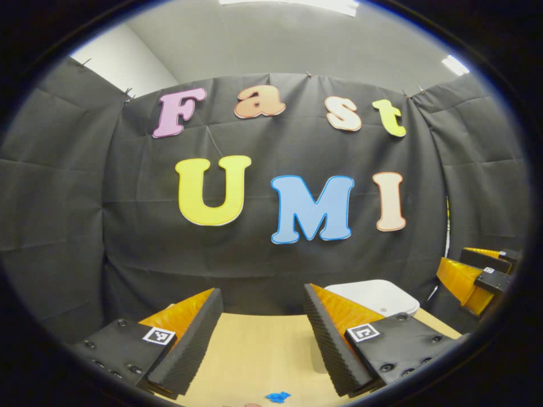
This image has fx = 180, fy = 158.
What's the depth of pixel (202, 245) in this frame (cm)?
74.5
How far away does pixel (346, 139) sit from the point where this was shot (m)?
0.821
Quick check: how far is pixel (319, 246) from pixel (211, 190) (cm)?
56.4
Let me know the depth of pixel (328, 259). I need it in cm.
77.4
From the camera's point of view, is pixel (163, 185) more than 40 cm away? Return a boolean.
true
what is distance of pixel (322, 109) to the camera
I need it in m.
0.820
